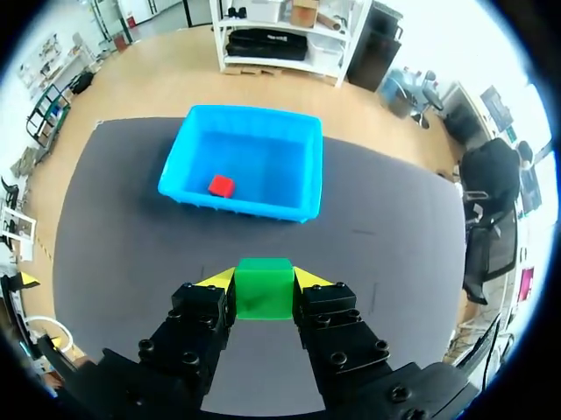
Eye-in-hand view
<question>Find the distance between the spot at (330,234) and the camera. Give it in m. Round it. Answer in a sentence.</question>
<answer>The spot at (330,234) sits about 0.30 metres away.</answer>
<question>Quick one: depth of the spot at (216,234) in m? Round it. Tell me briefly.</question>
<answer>Estimated at 0.29 metres.</answer>
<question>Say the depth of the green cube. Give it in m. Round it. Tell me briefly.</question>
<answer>Close to 0.09 metres.</answer>
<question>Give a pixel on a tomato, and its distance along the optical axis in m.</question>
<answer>There isn't a tomato in this view.</answer>
